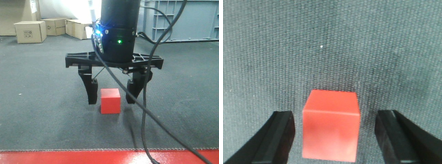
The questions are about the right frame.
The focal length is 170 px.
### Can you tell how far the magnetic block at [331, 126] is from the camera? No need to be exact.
10 centimeters.

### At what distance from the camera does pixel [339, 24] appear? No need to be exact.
11 centimeters.

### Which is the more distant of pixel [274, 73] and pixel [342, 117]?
Pixel [274, 73].

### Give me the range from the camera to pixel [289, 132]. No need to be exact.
10 centimeters.

